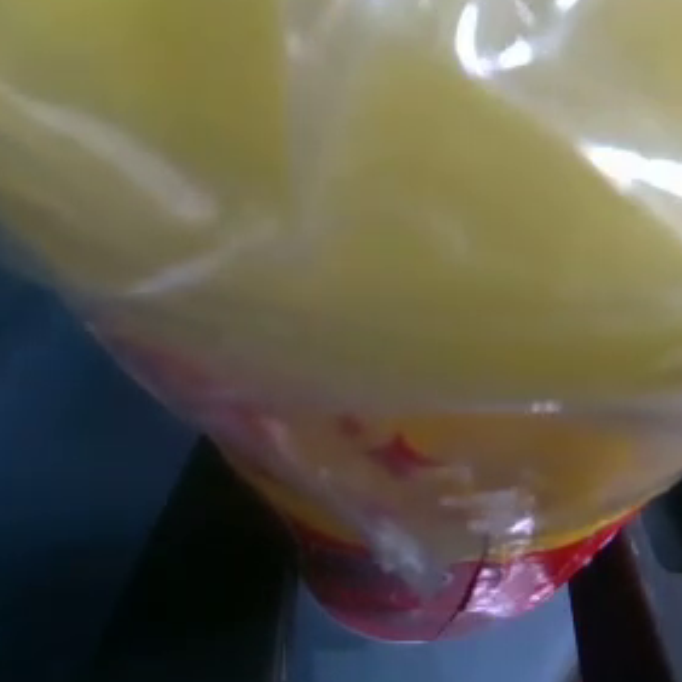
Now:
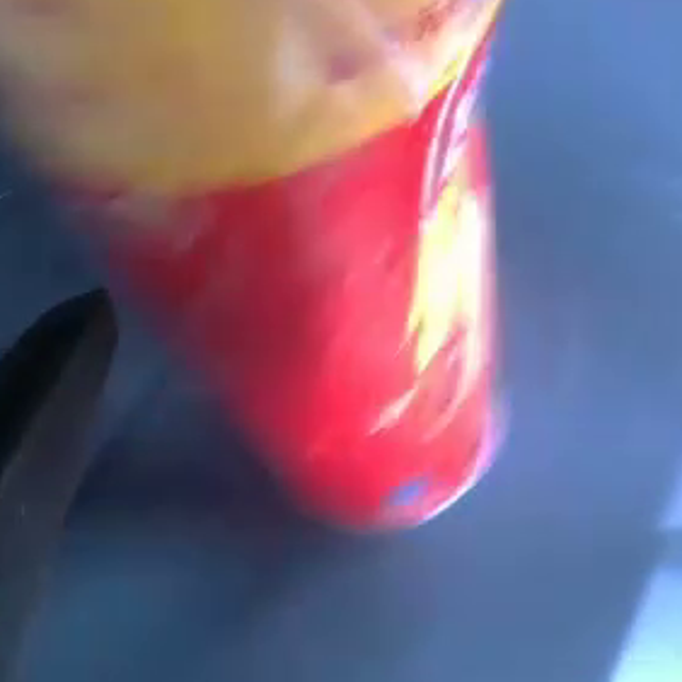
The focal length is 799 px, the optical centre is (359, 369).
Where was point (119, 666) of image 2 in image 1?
[35, 375]
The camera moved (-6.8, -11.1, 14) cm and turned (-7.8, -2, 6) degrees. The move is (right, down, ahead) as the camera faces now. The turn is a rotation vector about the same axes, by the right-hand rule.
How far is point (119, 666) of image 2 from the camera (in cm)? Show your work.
Match in image 1: (35, 375)
Lens distortion: small
With the camera's turn undone = (35, 375) rotated by (7.8, 2, -6) degrees = (62, 299)
Parallax in y = 299 - 666 = -367 px
Pixels from centre = 299 - 369 = -70 px
Depth = (focal length · move down - pixels from centre · move ahead) / parallax = (799 · (-11.1) - (-70) · 14) / (-367) = (-8868.9 - (-980)) / (-367) = -7888.9 / (-367) = 21.5 cm
